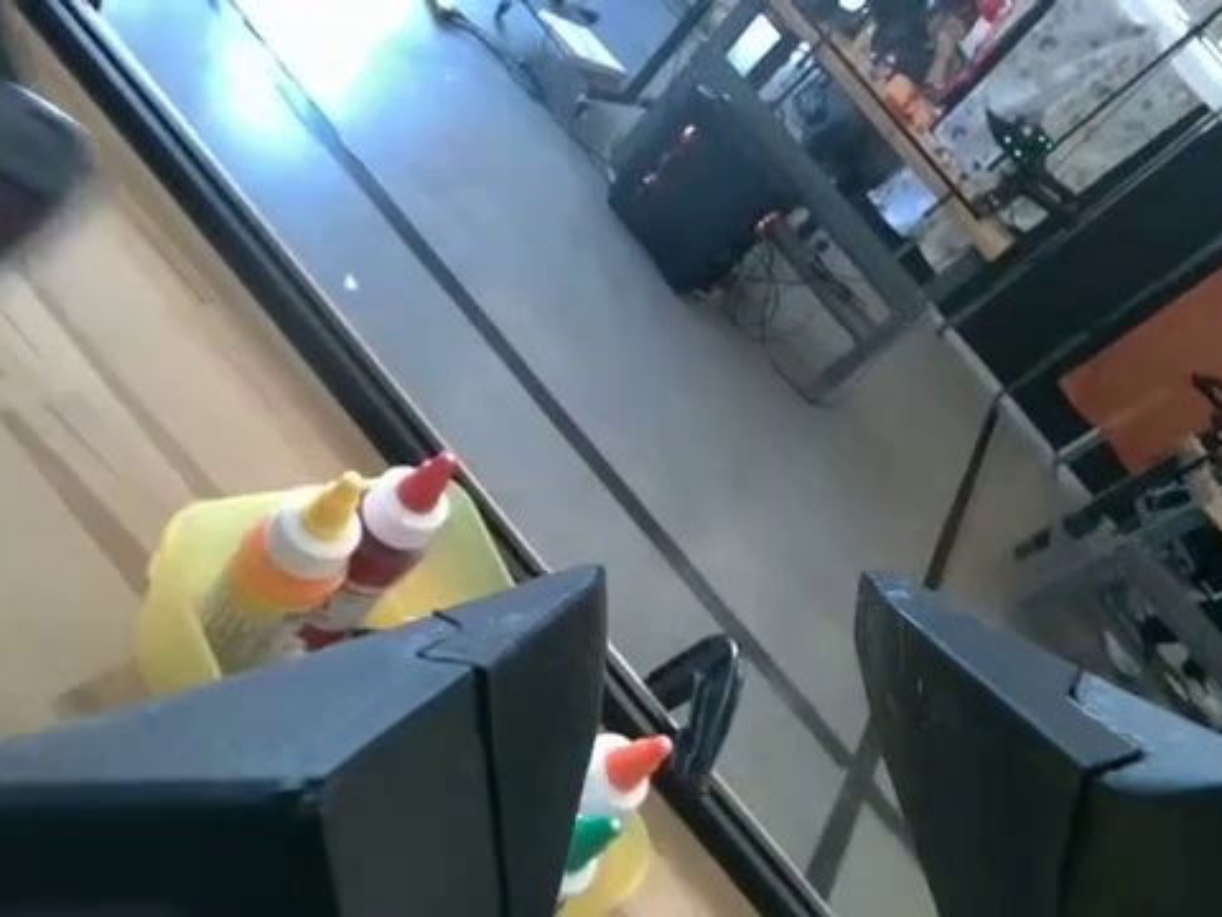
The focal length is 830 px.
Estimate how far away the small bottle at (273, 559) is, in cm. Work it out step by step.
Physical size ≈ 3.3 cm
Edge pixels: (245, 536), (323, 600)
Apparent size = √((323 − 245)² + (600 − 536)²) = 101 px
Depth = focal length × physical size / apparent size = 830 × 3.3 / 101 = 27.1 cm
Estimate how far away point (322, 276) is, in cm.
174.4
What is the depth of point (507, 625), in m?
0.079
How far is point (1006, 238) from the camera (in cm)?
268.6
